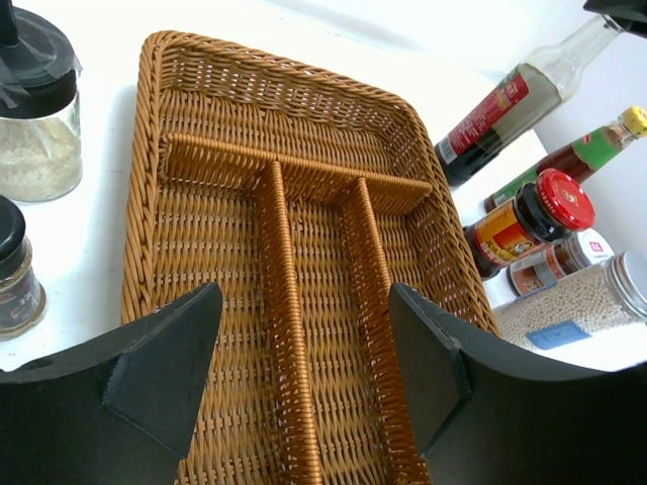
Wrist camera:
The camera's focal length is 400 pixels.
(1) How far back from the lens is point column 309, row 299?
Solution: Close to 0.335m.
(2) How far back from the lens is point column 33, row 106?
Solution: Close to 0.215m.
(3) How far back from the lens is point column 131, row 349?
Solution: Close to 0.083m.
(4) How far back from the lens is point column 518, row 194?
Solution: Close to 0.382m.
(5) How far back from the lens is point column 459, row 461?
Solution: Close to 0.077m.
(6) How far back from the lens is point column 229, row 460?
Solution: Close to 0.252m.
